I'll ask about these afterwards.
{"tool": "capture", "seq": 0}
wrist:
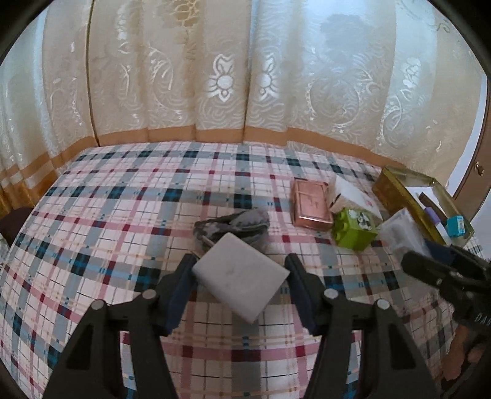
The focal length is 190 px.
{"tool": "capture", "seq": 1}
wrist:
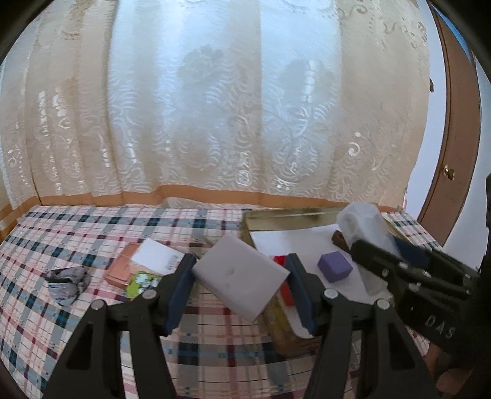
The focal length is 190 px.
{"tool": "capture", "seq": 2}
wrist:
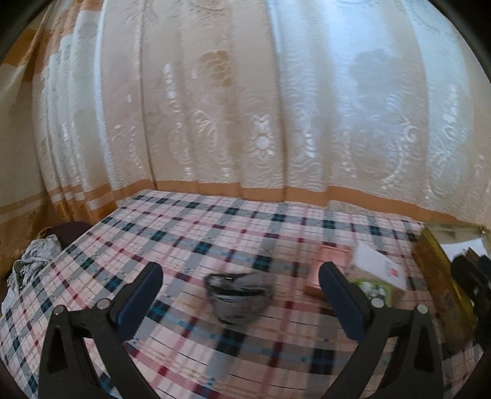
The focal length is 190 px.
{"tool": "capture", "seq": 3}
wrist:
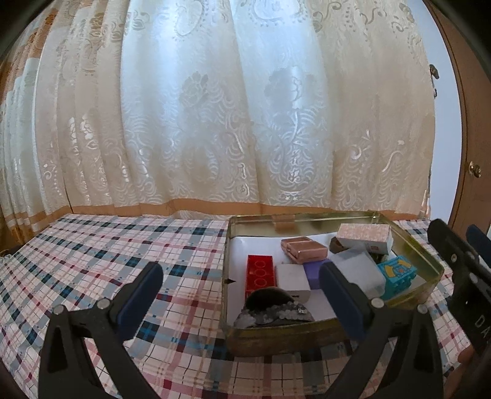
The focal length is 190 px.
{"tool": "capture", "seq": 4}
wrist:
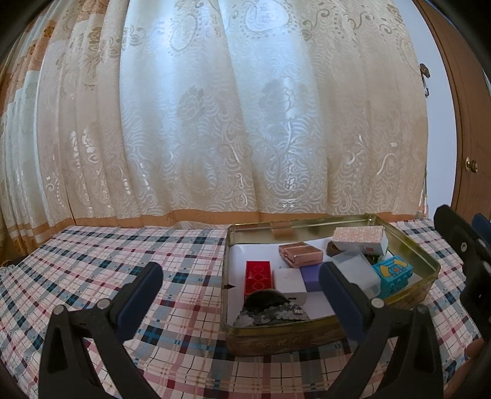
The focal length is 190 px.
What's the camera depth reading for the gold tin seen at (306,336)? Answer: The gold tin seen at (306,336) sits about 12.4 centimetres away.
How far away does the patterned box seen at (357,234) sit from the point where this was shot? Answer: 21.6 centimetres or so.
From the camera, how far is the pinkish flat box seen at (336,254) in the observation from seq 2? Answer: The camera is 20.1 centimetres from the pinkish flat box seen at (336,254) in the observation from seq 2.
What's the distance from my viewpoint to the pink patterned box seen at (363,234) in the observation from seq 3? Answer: I'd say 20.4 centimetres.
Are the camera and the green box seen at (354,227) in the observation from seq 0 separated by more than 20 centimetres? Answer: no
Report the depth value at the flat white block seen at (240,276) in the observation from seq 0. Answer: About 9.9 centimetres from the camera.
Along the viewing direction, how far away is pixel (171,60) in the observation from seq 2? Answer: Somewhere near 25.8 centimetres.
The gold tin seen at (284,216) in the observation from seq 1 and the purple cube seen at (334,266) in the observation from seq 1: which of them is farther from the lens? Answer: The gold tin sits farther back.
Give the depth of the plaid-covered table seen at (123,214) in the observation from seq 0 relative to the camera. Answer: Roughly 18.4 centimetres from the viewpoint.
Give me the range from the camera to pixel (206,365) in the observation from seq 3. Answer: Around 12.4 centimetres.
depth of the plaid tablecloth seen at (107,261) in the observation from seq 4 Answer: Looks like 28.7 centimetres.
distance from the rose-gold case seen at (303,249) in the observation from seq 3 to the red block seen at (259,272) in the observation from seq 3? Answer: About 6.2 centimetres.
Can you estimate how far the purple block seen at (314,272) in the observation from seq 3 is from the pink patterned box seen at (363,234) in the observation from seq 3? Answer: Somewhere around 8.3 centimetres.
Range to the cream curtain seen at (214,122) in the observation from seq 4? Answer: Looks like 31.4 centimetres.
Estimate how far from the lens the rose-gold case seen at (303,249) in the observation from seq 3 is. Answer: 21.9 centimetres from the camera.
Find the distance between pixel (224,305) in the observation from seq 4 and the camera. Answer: Looks like 15.9 centimetres.
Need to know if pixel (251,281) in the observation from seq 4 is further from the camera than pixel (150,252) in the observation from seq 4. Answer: no
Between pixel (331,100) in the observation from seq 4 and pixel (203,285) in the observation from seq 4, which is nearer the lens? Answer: Pixel (203,285) in the observation from seq 4 is in front.
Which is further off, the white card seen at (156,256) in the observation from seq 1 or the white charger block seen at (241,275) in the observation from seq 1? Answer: Probably the white card.
